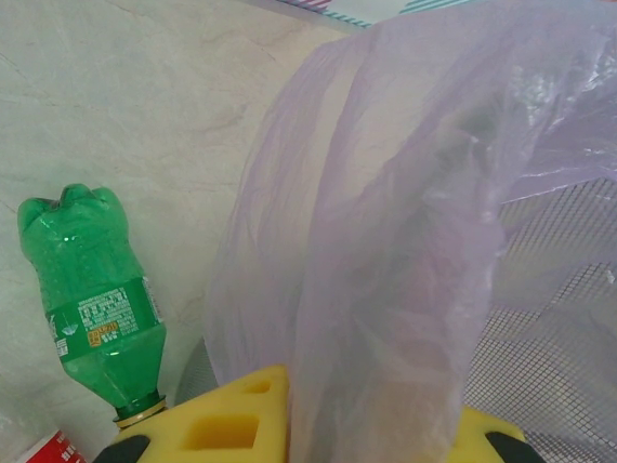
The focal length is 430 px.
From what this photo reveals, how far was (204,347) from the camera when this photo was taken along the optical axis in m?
0.321

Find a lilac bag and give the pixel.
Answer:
(404, 184)

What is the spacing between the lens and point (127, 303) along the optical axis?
0.825ft

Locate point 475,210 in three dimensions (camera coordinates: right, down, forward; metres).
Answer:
(0.029, -0.004, 0.074)

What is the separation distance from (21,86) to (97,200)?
112 millimetres

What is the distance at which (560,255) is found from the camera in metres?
0.239

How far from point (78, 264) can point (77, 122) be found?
126 mm

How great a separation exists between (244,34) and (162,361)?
30.9 centimetres

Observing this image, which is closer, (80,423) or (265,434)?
(265,434)

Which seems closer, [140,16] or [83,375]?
[83,375]

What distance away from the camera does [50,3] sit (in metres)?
0.329

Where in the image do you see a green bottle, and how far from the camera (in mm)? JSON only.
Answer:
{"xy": [95, 304], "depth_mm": 243}

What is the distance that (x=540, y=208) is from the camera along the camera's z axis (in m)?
0.223

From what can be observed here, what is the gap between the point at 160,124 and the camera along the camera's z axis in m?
0.348

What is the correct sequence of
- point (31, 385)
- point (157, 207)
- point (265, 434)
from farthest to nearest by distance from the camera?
point (157, 207) → point (31, 385) → point (265, 434)

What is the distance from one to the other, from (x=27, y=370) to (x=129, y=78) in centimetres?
22.9

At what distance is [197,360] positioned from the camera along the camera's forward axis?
317 millimetres

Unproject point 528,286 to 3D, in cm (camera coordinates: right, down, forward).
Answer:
(13.4, 3.3, 25.7)

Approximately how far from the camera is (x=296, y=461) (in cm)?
7.0
